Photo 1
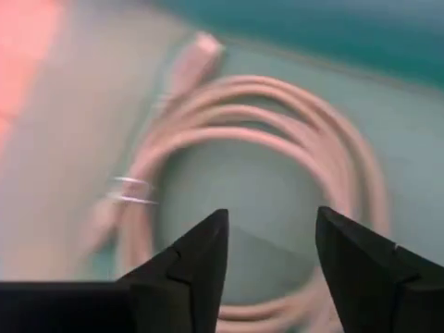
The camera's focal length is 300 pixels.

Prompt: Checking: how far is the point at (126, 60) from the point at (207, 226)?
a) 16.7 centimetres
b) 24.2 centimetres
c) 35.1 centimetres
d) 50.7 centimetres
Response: a

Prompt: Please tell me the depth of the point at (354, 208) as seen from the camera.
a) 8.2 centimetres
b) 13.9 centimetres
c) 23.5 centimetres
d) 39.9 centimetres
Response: b

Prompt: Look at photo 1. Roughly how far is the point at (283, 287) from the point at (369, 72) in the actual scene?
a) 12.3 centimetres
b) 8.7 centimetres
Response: a

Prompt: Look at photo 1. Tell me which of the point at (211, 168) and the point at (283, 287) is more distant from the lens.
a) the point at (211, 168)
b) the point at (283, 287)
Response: a

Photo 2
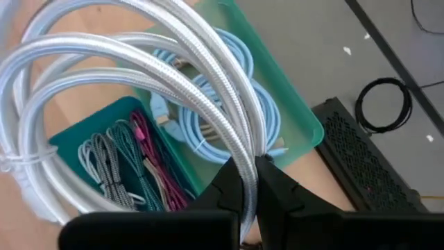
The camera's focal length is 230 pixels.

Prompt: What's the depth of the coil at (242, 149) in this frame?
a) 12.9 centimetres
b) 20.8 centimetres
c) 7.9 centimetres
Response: c

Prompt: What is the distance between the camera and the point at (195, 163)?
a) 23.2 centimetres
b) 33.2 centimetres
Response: b

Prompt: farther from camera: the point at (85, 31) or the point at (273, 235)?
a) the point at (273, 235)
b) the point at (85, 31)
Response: b

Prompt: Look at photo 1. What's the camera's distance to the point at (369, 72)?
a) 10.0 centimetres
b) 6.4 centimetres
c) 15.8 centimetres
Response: c

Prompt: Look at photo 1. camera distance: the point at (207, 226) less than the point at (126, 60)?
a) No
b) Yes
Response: b

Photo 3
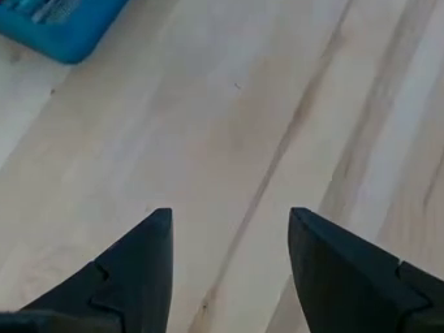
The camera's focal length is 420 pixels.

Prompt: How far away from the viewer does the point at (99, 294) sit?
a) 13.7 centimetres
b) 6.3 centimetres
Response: b

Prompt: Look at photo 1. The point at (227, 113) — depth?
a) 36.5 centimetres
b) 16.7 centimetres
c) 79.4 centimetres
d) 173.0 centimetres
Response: b

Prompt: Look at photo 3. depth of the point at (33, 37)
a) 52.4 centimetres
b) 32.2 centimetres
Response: b

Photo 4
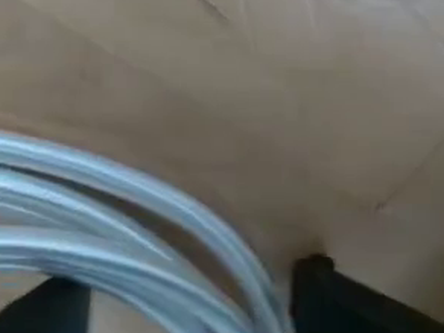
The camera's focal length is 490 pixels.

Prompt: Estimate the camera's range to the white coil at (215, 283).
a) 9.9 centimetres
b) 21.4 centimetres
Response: a

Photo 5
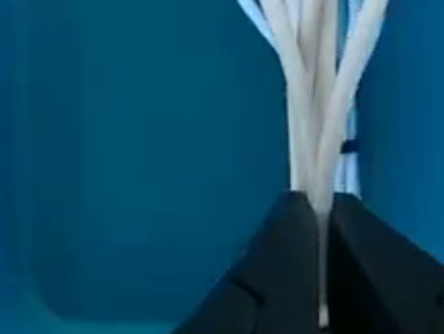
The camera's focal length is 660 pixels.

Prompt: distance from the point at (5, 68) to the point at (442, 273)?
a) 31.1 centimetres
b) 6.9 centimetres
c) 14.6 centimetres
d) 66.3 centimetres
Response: c

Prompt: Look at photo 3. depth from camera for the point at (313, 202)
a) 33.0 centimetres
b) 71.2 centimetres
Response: a

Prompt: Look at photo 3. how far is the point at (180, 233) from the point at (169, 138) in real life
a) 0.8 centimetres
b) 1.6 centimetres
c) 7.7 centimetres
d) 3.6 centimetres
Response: c

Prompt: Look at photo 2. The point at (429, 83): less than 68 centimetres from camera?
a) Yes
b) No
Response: b

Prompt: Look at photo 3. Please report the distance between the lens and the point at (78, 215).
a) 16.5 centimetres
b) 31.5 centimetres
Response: b

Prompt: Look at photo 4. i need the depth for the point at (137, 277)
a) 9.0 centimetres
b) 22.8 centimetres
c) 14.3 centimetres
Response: a

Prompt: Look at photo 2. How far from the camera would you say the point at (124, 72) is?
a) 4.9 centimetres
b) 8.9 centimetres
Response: b

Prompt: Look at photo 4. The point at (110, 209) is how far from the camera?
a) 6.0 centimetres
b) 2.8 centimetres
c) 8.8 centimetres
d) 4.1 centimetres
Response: c

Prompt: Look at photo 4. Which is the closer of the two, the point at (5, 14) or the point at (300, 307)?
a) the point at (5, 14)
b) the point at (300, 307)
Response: a

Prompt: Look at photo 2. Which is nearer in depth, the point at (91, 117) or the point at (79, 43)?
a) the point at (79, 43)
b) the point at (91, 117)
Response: a

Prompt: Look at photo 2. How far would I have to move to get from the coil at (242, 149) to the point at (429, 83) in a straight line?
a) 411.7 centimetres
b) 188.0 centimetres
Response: b

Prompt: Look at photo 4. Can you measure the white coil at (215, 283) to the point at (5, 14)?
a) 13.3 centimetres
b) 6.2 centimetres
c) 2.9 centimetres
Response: b

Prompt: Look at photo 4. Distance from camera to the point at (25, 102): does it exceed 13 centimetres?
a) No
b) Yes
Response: a

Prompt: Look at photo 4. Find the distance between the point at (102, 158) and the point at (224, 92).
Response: 2.3 centimetres

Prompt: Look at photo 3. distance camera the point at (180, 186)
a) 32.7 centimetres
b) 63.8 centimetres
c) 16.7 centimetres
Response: a

